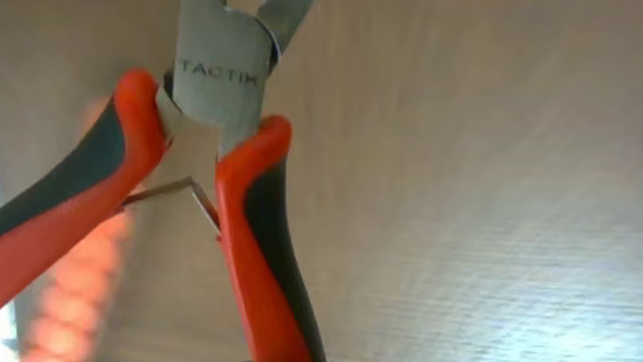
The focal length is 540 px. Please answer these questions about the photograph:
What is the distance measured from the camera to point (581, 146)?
17.4cm

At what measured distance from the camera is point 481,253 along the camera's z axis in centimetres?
18.5

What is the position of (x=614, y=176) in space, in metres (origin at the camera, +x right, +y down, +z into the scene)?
(0.092, -0.001, 0.175)

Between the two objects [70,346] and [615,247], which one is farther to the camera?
[70,346]

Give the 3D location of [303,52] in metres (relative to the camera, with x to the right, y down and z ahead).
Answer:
(-0.006, -0.041, 0.172)

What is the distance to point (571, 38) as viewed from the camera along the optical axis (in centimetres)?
16.6

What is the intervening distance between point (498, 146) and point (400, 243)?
45 mm

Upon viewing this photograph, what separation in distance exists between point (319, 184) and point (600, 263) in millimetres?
97

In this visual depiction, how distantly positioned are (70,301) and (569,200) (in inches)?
7.28

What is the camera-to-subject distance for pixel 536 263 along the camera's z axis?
184 millimetres

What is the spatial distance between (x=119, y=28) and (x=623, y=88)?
0.16 metres

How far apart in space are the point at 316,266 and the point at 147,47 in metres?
0.10

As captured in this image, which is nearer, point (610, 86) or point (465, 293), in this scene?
point (610, 86)

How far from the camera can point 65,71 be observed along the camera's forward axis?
0.591 ft

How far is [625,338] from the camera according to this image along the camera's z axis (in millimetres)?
189

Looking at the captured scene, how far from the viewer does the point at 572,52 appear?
167 millimetres

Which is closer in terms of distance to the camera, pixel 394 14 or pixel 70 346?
pixel 394 14

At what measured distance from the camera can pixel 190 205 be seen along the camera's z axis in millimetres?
189

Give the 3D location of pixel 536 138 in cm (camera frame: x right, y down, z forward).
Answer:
(6.8, -1.3, 17.4)

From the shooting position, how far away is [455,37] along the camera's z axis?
0.552 feet

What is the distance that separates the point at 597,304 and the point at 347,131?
0.10 metres
